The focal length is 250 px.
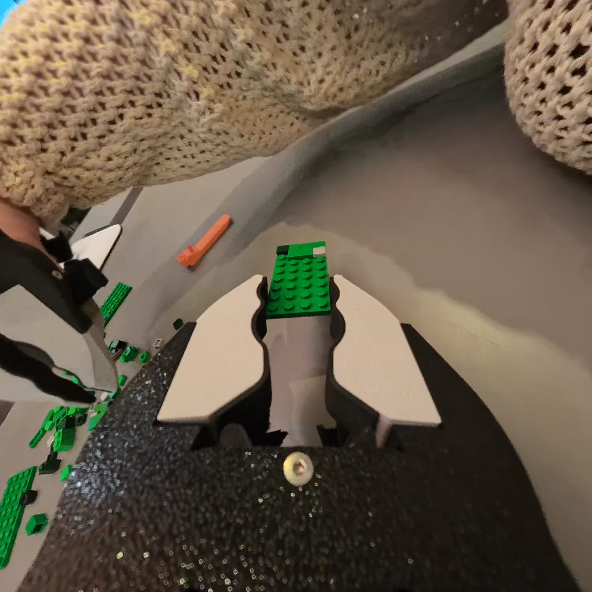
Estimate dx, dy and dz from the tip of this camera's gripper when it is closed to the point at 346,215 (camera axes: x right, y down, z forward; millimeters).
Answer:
(40, -56, 57)

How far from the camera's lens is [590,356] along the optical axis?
10.3cm

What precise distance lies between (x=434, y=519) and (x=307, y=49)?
222 millimetres

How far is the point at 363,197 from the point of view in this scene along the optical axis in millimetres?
203

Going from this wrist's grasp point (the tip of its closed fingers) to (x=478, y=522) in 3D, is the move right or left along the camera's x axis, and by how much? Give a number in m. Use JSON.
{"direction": "right", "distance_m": 0.031}

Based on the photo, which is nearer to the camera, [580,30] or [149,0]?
[580,30]

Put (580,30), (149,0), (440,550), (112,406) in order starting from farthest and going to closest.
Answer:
(149,0)
(580,30)
(112,406)
(440,550)

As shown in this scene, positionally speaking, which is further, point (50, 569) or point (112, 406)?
point (112, 406)

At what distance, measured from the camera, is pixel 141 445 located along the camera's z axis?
5.7cm

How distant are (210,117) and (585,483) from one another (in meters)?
0.257

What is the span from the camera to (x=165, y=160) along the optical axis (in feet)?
0.624

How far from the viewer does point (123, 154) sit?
0.169m

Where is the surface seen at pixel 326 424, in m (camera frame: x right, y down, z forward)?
(0.016, 0.070, 0.135)

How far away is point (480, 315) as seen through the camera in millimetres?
127

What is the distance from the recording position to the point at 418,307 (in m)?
0.143

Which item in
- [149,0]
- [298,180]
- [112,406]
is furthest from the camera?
[298,180]

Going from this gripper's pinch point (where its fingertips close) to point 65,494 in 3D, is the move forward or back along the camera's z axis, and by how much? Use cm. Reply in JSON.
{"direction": "back", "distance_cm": 9.5}

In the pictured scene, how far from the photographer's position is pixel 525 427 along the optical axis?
0.333ft

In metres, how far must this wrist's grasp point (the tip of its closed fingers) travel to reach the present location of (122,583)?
0.122

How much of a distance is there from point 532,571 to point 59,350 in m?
0.217

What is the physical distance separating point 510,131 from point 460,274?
0.117 m

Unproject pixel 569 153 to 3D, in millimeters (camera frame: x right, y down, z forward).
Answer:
(124, -65, 113)

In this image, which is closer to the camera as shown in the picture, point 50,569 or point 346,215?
point 50,569

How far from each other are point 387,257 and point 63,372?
1.125 feet

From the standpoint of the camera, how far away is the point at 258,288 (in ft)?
0.375

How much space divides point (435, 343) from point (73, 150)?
0.244m

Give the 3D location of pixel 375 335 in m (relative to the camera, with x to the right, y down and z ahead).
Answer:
(0.028, 0.014, 0.088)
